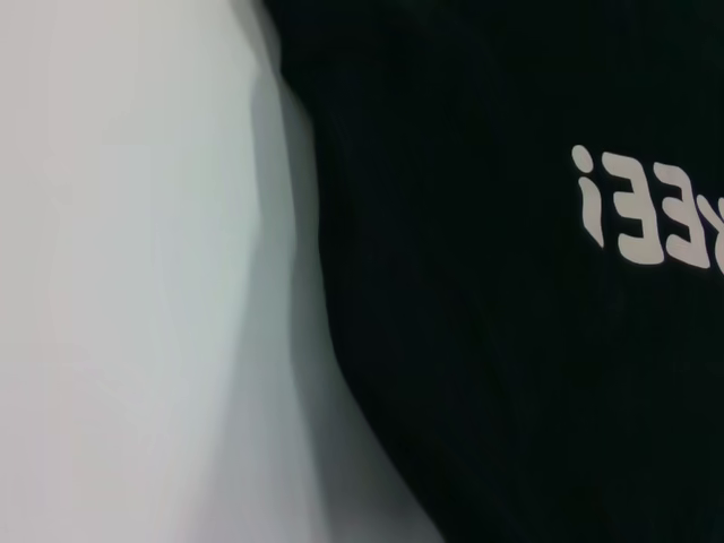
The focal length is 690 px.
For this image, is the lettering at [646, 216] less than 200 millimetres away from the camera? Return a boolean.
false
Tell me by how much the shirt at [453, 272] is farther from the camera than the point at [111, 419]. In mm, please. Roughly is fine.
67 millimetres
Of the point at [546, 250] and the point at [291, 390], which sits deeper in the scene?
the point at [546, 250]
